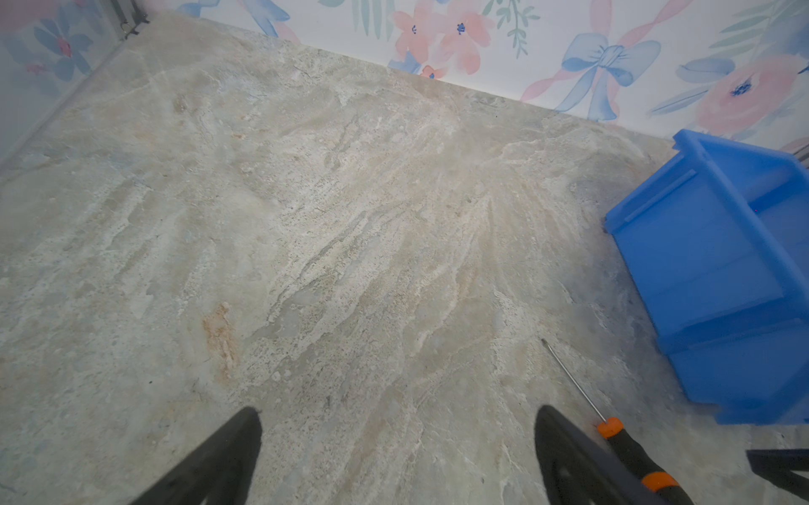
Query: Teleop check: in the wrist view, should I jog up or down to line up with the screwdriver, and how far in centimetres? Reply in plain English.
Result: Moving 13.5 centimetres down aligns it.
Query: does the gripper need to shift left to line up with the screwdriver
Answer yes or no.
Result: No
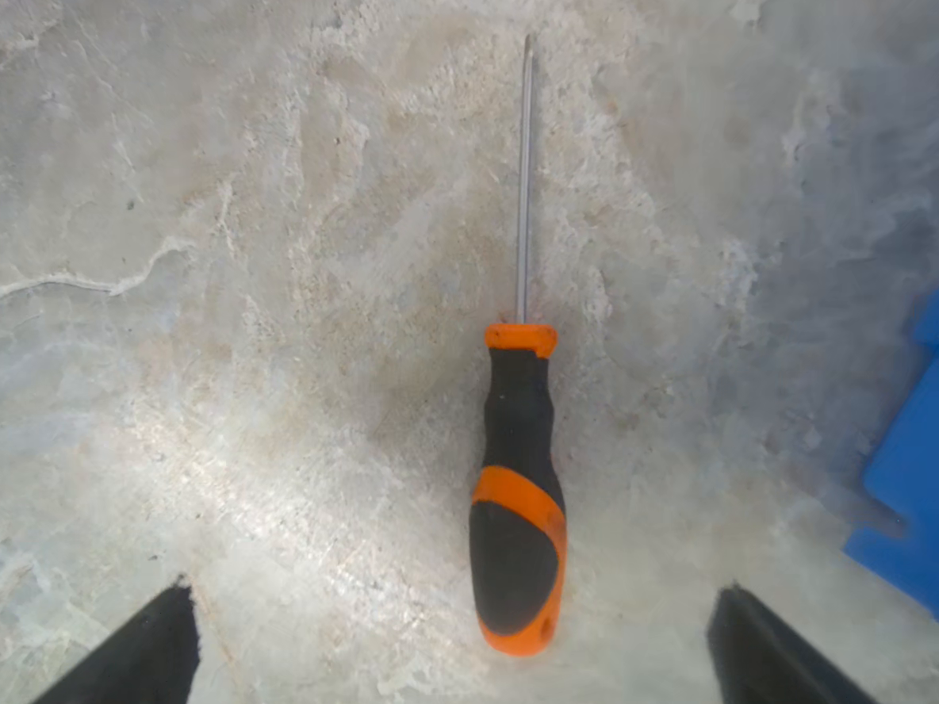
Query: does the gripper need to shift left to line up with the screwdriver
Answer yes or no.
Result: No
